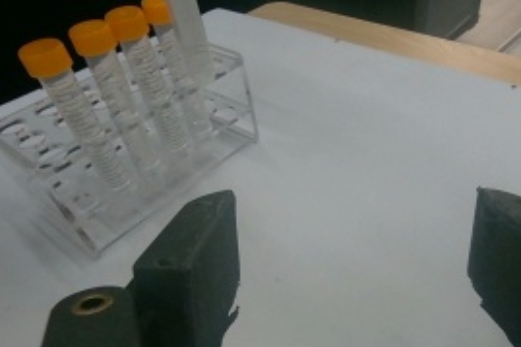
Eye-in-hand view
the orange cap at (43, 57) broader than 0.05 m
no
